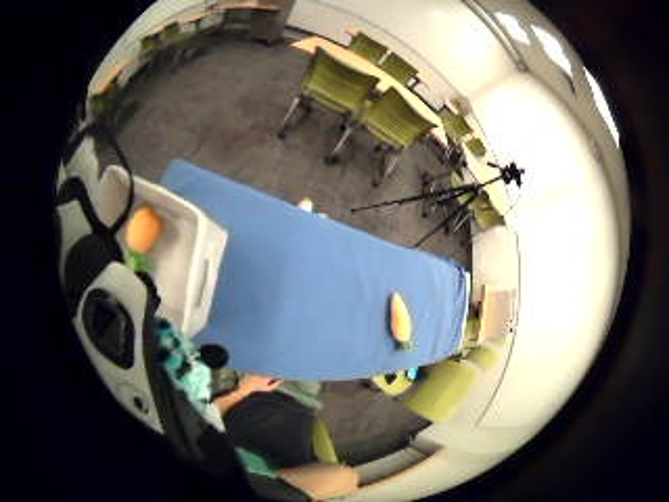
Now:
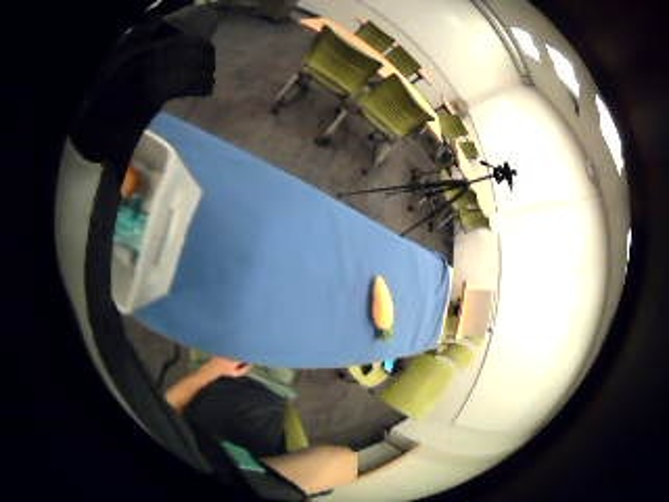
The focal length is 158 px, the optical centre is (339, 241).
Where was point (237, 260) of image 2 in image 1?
[265, 291]
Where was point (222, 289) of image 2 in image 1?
[254, 317]
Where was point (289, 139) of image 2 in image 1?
[299, 161]
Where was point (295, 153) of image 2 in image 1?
[307, 175]
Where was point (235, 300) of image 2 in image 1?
[266, 325]
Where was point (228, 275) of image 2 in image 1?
[259, 304]
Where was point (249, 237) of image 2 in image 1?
[275, 270]
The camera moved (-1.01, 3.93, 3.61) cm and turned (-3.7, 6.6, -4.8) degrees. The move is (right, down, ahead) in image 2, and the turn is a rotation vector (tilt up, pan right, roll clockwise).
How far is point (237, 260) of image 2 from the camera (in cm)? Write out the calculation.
Same point in image 1: (265, 291)
Lens distortion: too large to triangulate
Depth ≈ 27.4 cm
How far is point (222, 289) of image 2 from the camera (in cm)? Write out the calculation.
Same point in image 1: (254, 317)
Lens distortion: too large to triangulate
Depth ≈ 25.5 cm
